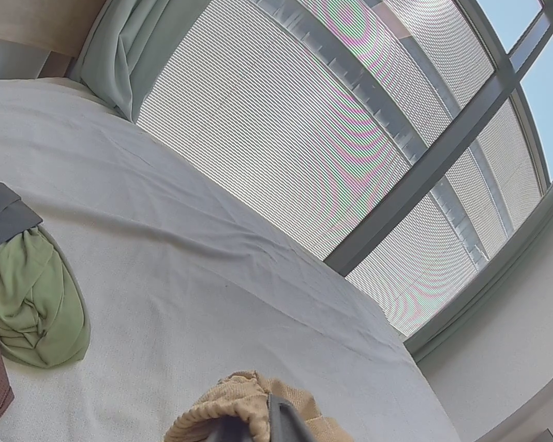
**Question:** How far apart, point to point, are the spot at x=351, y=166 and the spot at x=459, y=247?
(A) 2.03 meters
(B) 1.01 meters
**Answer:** (B) 1.01 meters

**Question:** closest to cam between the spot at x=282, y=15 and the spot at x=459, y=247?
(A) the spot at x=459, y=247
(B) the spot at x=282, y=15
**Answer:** (B) the spot at x=282, y=15

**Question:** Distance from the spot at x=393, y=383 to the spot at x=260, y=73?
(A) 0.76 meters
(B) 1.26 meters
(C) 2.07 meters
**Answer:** (B) 1.26 meters

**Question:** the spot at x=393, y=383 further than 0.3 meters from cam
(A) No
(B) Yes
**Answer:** (B) Yes

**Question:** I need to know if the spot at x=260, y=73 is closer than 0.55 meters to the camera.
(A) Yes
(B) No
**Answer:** (B) No

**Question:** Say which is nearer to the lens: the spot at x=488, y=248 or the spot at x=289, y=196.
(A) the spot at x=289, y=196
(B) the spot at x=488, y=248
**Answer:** (A) the spot at x=289, y=196

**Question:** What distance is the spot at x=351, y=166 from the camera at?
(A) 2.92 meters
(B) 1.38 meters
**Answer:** (B) 1.38 meters

